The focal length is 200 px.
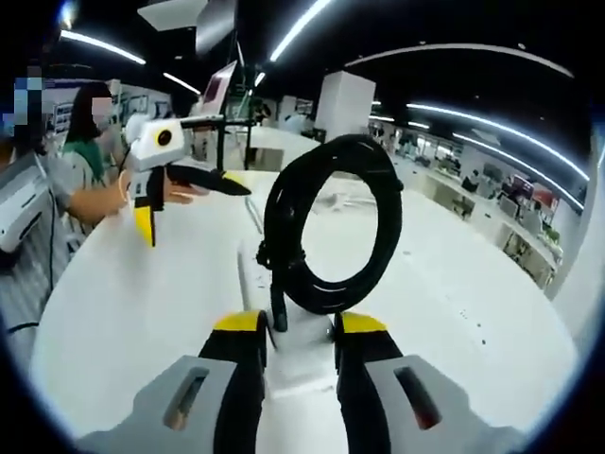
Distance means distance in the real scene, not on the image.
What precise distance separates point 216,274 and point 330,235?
212 mm

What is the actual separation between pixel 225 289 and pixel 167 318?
0.078m

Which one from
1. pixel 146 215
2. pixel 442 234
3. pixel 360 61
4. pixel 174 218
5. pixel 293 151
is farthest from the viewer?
pixel 360 61

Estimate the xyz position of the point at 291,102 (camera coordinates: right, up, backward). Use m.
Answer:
(-0.255, 3.340, -4.673)

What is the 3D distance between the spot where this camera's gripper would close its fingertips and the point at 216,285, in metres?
0.143

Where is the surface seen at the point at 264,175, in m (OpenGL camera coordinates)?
(-0.122, 0.168, -0.642)

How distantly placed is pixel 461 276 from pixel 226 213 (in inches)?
19.62

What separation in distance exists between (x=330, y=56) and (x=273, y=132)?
3.067 m

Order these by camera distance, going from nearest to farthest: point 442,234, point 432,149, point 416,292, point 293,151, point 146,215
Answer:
point 146,215 → point 416,292 → point 442,234 → point 293,151 → point 432,149

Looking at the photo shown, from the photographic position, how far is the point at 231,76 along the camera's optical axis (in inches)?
23.36

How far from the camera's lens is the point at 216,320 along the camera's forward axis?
0.571 feet

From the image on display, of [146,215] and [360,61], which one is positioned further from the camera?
[360,61]

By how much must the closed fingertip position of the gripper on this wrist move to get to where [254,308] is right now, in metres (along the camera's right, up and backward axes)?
(-0.054, -0.022, -0.044)

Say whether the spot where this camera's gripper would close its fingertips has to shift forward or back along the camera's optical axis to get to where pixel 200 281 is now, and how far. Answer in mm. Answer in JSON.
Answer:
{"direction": "forward", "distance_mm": 87}

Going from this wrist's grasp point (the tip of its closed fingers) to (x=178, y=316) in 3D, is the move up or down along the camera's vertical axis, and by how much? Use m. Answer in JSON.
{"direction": "down", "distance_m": 0.039}

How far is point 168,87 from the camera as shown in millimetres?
3461

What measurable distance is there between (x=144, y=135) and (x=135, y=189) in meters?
0.074

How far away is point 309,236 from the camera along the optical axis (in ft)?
1.148

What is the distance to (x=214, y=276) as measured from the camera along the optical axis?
227 mm

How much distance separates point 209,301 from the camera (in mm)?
193

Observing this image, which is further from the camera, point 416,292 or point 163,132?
point 416,292

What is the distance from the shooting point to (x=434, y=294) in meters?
0.252

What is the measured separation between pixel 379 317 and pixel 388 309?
0.022 metres

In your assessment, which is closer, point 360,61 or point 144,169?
point 144,169

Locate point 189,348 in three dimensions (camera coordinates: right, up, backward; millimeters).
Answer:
(-103, -114, -138)

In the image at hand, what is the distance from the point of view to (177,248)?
0.257m

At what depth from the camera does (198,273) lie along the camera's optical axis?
0.737 ft
